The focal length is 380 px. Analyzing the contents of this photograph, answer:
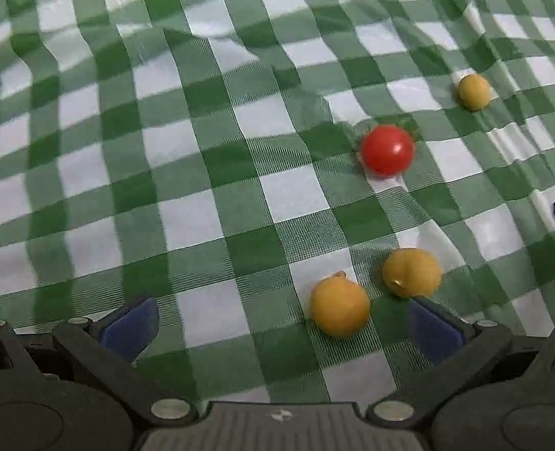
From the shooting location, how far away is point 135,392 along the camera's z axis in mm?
66

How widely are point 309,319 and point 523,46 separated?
1.007 ft

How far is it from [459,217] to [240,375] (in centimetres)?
15.1

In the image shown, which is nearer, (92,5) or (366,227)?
(366,227)

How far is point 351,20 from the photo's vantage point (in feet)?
0.87

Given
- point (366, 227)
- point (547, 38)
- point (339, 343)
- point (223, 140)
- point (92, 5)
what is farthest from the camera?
point (547, 38)

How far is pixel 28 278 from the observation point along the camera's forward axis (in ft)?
0.63

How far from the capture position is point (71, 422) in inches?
2.03

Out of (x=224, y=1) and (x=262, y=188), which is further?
(x=224, y=1)

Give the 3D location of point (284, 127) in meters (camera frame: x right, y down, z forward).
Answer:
(0.004, -0.061, 0.231)

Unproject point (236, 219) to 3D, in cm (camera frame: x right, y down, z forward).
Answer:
(-2.2, -0.3, 20.8)

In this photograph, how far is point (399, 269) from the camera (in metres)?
0.18

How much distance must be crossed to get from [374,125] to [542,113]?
0.501 ft

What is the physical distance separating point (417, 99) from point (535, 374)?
0.23 meters

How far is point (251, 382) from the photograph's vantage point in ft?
0.56

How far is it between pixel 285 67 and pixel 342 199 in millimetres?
106

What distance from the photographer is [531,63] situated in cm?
25.8

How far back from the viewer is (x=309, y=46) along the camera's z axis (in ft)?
0.85

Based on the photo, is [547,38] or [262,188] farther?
[547,38]

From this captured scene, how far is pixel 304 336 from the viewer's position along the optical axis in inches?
7.12

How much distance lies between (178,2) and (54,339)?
0.27 metres

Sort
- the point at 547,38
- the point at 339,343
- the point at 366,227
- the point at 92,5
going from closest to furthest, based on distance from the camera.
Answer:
the point at 339,343 < the point at 366,227 < the point at 92,5 < the point at 547,38

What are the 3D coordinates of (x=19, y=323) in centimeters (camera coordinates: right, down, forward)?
(-15.2, 6.0, 18.1)
